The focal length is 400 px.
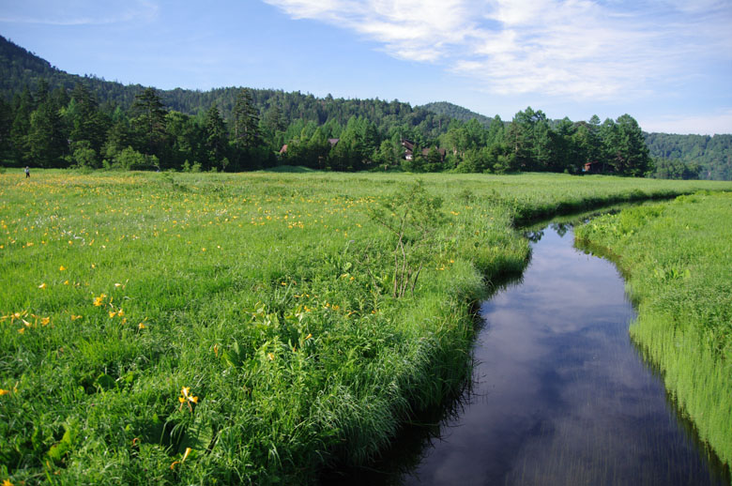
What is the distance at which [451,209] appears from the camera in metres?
18.0

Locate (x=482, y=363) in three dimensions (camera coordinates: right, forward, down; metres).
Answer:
(2.07, 7.17, 2.14)

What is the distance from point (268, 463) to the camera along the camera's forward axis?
364 cm

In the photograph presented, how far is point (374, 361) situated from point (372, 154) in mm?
75324

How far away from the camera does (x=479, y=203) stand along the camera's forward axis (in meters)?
20.8

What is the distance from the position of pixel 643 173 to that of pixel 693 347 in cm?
8951

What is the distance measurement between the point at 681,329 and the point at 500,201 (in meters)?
15.4

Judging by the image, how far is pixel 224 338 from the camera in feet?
16.6

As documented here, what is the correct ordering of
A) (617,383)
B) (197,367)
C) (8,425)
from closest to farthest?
(8,425)
(197,367)
(617,383)

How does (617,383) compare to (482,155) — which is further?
(482,155)

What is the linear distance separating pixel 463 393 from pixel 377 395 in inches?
77.9

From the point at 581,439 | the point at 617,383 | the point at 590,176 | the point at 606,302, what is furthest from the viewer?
the point at 590,176

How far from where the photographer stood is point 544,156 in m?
75.6

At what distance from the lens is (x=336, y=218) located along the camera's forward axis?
13.8m

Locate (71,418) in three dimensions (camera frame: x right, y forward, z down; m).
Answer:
(-2.36, 3.25, 1.41)

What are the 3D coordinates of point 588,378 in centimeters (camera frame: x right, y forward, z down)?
(371, 673, 225)

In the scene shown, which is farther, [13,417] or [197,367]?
[197,367]

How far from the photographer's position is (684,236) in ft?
44.5

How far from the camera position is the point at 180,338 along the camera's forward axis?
4.98 meters

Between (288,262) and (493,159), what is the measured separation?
226ft

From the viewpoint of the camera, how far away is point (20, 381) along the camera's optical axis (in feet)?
12.2

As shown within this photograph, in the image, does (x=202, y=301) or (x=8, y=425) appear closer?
(x=8, y=425)

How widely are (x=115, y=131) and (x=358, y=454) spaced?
56.8 metres
